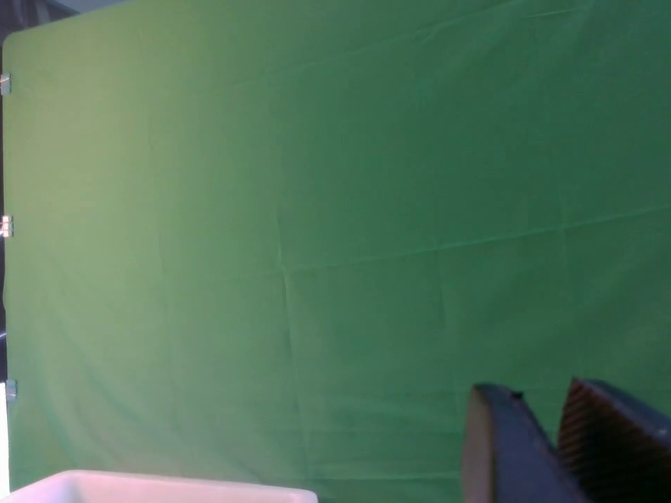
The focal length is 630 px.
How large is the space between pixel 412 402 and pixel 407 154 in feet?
0.93

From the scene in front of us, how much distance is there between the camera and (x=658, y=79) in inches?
25.35

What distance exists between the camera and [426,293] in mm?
719

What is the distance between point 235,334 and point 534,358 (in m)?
0.36

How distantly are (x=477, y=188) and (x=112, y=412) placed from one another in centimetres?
57.8

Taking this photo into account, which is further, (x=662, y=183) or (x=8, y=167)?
(x=8, y=167)

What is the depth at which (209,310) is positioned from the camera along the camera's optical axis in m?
0.82

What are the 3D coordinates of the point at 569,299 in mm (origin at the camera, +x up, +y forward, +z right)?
(-50, 667, 240)

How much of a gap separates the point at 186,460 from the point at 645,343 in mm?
567

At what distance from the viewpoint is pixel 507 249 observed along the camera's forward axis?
2.262 feet

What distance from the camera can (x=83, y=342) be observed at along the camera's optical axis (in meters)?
0.90

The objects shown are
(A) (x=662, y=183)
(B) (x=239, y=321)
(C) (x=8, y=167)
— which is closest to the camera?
(A) (x=662, y=183)

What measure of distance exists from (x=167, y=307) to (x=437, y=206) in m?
0.39

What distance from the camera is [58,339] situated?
0.92 m

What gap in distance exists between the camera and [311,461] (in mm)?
764

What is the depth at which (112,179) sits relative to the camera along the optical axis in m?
0.89

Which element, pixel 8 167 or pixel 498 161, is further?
pixel 8 167

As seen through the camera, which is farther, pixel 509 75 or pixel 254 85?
pixel 254 85

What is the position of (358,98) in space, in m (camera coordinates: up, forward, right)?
(0.182, 0.756, 0.027)

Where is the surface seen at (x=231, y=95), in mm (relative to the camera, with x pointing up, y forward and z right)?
(202, 821, -135)

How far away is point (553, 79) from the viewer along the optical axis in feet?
2.23

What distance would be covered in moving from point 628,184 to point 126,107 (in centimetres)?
64.3

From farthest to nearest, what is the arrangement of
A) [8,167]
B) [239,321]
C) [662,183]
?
[8,167] → [239,321] → [662,183]
